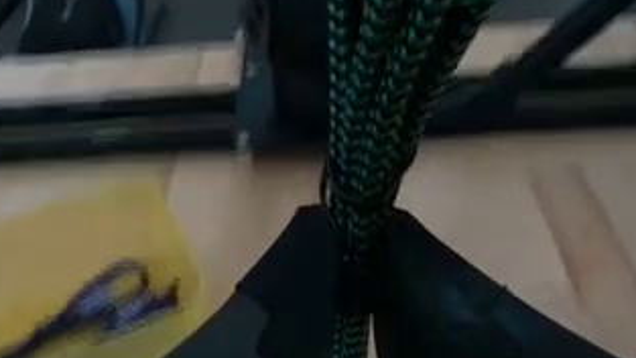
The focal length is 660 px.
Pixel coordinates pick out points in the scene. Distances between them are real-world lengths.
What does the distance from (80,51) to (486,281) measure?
7.667 feet

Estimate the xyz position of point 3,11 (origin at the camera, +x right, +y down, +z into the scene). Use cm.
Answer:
(-130.9, -69.5, 263.9)

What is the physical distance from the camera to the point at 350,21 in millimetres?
86

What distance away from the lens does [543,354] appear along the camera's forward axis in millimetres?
64

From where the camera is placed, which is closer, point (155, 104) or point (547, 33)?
point (547, 33)

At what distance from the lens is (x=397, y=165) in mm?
92

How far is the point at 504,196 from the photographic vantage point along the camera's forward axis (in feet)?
1.612

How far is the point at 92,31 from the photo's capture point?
2252 mm

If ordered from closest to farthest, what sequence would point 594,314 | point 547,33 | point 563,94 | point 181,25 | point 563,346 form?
point 563,346 → point 594,314 → point 547,33 → point 563,94 → point 181,25

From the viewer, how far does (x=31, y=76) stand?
0.660 m

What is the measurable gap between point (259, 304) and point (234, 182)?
45.6cm

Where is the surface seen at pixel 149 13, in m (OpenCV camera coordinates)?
(-0.652, -0.640, 2.482)

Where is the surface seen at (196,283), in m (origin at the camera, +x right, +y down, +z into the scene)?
(-0.082, 0.069, 0.444)

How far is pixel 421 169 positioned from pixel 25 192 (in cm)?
32.0

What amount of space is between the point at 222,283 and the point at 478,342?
1.280ft

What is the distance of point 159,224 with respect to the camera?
49.1 cm

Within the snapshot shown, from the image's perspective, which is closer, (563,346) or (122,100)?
(563,346)

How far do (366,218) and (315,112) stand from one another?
0.439 m

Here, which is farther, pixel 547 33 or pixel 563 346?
pixel 547 33

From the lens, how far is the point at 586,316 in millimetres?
408

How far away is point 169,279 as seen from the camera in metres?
0.449

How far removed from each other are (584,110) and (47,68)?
0.522 metres

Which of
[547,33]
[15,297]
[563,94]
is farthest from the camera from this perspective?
[563,94]
